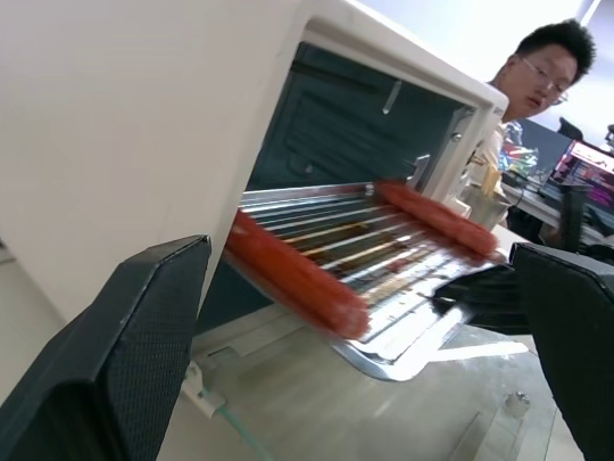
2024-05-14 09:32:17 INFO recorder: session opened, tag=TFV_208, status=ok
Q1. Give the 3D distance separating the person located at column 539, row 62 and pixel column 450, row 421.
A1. 89.5 cm

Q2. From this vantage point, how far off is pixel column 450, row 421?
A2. 30.4 cm

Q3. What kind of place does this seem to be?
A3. It looks like an indoor workspace with a desk and a lit computer screen in the background.

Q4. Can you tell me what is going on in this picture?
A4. A ridged metal tray holding two reddish sausage-like items sticks out of a white oven-like box, with dark gripper fingers in front and a person in the background.

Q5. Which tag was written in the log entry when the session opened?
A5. The tag in the log entry is TFV_208.

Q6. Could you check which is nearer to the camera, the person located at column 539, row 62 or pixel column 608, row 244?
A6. pixel column 608, row 244

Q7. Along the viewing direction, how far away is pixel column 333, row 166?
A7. 46.3 cm

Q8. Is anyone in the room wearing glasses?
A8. Yes, one person is.

